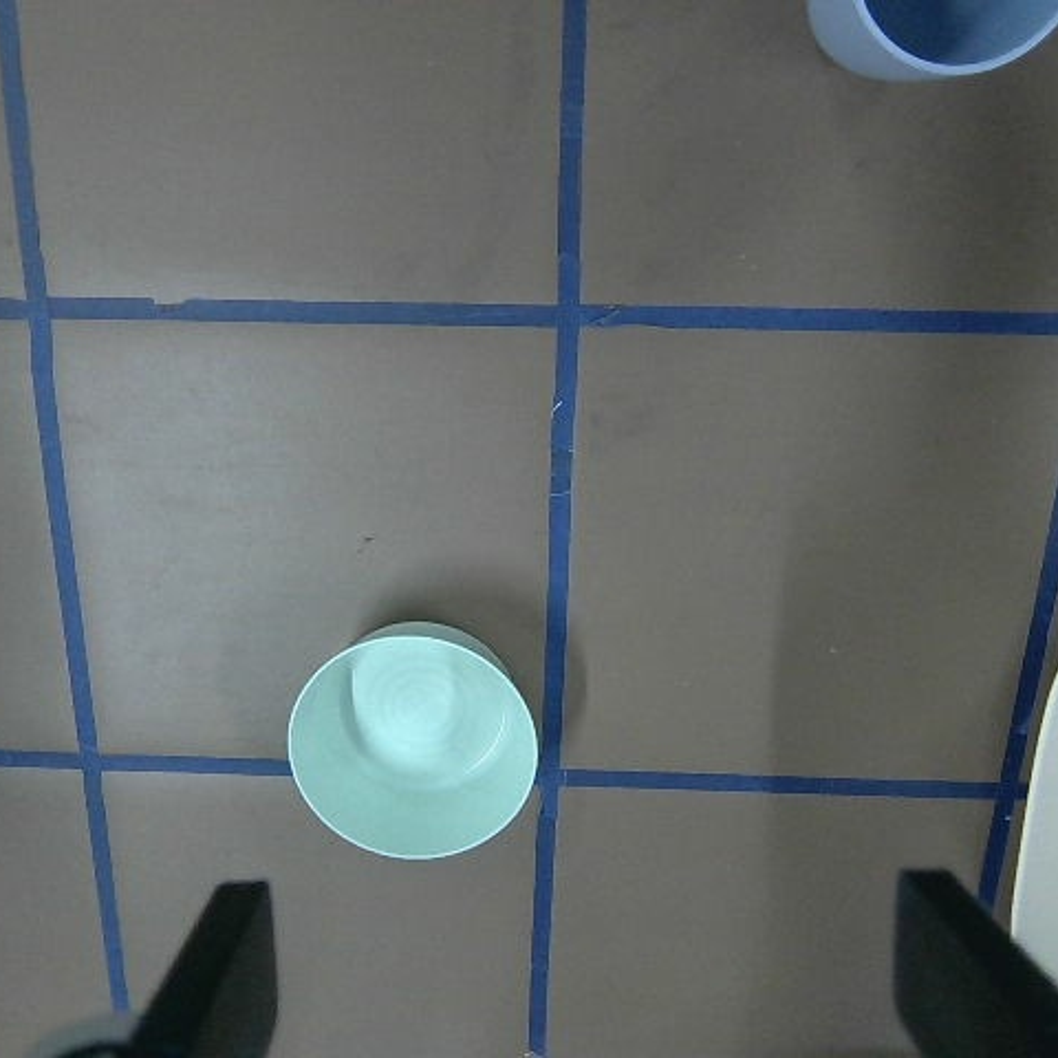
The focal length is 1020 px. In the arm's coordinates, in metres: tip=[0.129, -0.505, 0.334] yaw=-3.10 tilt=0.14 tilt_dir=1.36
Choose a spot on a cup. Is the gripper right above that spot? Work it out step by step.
Cup: at (878, 38)
Where the gripper would land: (556, 483)
Error right in the image ~ 0.105 m
Error up in the image ~ 0.168 m
Image right, in the arm's axes = (cos(yaw), sin(yaw)) = (cos(-3.10), sin(-3.10)) = (-0.999, -0.042)
Image up, in the arm's axes = (-sin(yaw), cos(yaw)) = (0.042, -0.999)
Move = error right * image right + error up * image up = 0.105 * (-0.999, -0.042) + 0.168 * (0.042, -0.999) = (-0.098, -0.172) m
New position = tip + move = (0.129, -0.505) + (-0.098, -0.172) = (0.031, -0.677) m
Distance to move = sqrt((-0.098)**2 + (-0.172)**2) = 0.198 m
Lined up (within 0.02 m)? 0.198 >= 0.02, so no
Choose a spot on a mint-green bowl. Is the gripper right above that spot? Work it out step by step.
Mint-green bowl: at (413, 739)
Where the gripper would land: (556, 483)
Error right in the image ~ -0.076 m
Error up in the image ~ -0.136 m
Image right, in the arm's axes = (cos(yaw), sin(yaw)) = (cos(-3.10), sin(-3.10)) = (-0.999, -0.042)
Image up, in the arm's axes = (-sin(yaw), cos(yaw)) = (0.042, -0.999)
Move = error right * image right + error up * image up = -0.076 * (-0.999, -0.042) + (-0.136) * (0.042, -0.999) = (0.070, 0.139) m
New position = tip + move = (0.129, -0.505) + (0.070, 0.139) = (0.199, -0.366) m
Distance to move = sqrt(0.070**2 + 0.139**2) = 0.156 m
Lined up (within 0.02 m)? 0.156 >= 0.02, so no
